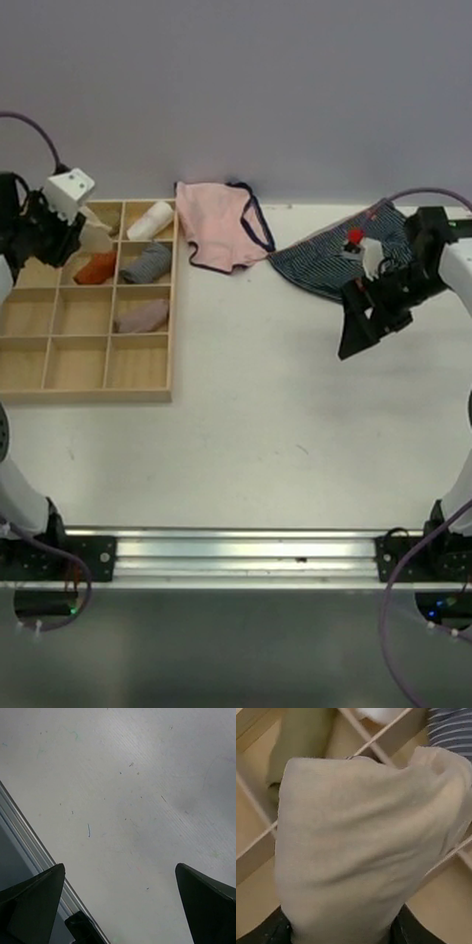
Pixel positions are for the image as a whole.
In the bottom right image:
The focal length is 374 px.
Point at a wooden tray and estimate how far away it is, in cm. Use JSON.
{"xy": [237, 769], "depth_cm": 34.3}
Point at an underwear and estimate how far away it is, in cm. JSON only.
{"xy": [361, 846], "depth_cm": 9.4}
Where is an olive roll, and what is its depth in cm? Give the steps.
Position in the image: (307, 727)
Opposite edges: (277, 739), (324, 754)
Span in pixels = sqrt((324 - 277)^2 + (754 - 739)^2) = 49 px
Physical span: about 4.2 cm
Distance = focal length * physical span / span in pixels = 374 * 4.2 / 49 = 32.1 cm
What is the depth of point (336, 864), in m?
0.094
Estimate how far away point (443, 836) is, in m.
0.101
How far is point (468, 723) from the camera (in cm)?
27.9
